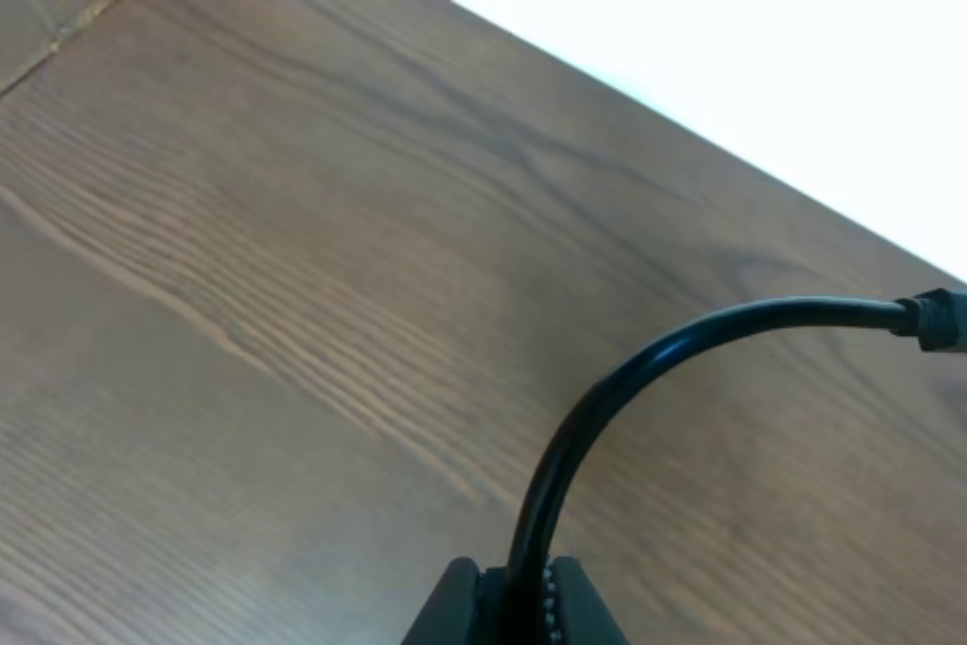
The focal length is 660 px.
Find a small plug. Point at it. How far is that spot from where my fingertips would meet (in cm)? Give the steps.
Where the fingertips would meet: at (510, 595), depth ≈ 9.5 cm
Small plug: at (961, 321), depth ≈ 11.2 cm
Forward = object depth − fingertip depth = 11.2 − 9.5 = 1.7 cm
Right of the fingertips ≈ 7.8 cm
Down from the fingertips ≈ -4.1 cm
Distance = √(forward² + right² + down²) = √(1.7² + 7.8² + (-4.1)²) = 9.0 cm
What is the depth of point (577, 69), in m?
0.555
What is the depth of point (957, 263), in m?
0.518
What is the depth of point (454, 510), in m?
0.419
